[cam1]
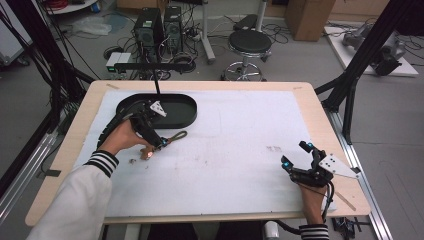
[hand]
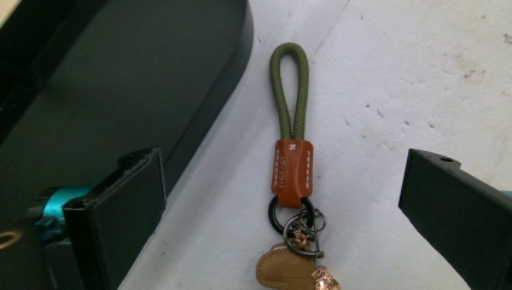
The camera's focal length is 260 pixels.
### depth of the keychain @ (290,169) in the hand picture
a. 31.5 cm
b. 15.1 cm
b. 15.1 cm

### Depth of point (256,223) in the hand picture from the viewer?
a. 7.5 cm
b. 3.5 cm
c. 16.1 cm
c. 16.1 cm

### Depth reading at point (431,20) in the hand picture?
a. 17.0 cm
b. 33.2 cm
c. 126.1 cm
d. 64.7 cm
a. 17.0 cm

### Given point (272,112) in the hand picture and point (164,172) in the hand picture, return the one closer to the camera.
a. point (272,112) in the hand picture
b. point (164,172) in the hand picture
b. point (164,172) in the hand picture

